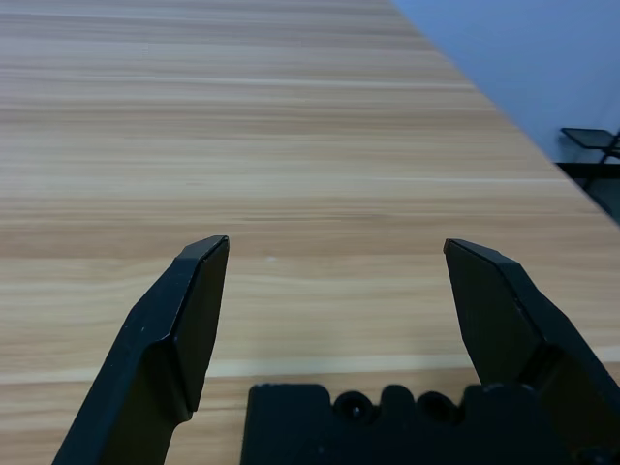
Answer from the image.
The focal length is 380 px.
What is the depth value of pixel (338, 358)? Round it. 0.19 m, roughly.
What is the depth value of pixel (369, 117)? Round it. 0.40 m, roughly.
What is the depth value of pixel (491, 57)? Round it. 0.97 m, roughly.
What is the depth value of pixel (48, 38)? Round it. 0.51 m, roughly.
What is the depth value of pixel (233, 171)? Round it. 0.32 m, roughly.
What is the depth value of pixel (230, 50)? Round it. 0.52 m, roughly.
